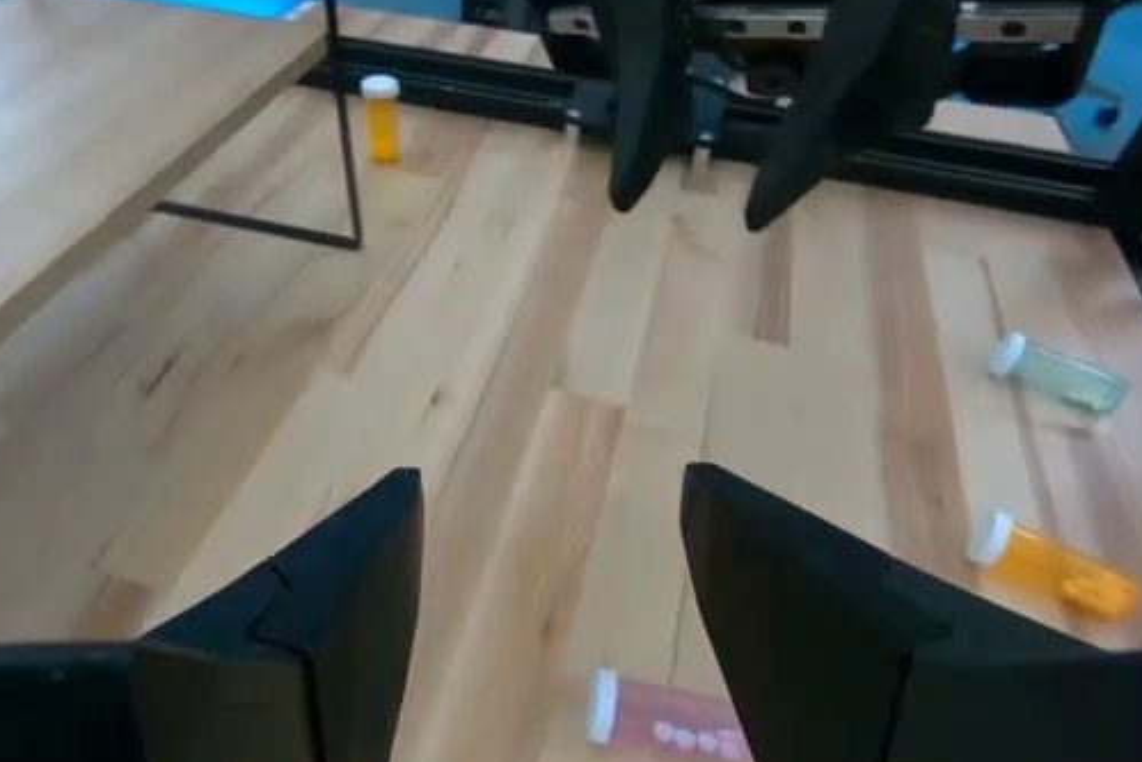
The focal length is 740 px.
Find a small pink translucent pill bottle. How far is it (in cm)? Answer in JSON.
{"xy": [662, 719], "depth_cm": 29.6}
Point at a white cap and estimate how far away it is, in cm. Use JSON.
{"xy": [996, 522], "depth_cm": 33.9}
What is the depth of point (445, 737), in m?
0.289
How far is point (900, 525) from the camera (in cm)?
36.4
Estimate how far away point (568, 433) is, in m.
0.399
